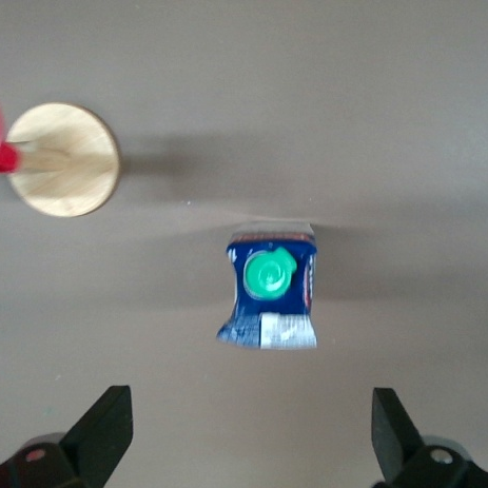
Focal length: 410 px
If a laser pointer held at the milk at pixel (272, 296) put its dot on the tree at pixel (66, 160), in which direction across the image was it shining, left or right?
left
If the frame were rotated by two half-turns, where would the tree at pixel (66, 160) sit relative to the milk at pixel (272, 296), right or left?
left
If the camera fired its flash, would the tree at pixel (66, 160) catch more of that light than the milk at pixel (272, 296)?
no
